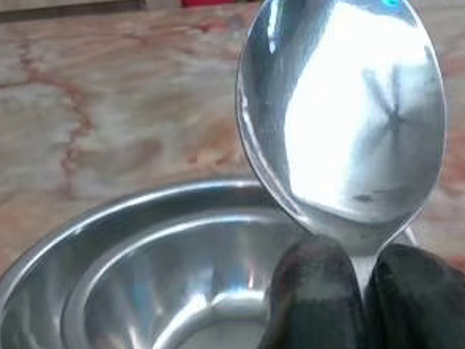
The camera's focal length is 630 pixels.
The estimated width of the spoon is 46 mm.
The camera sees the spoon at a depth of 117 mm.
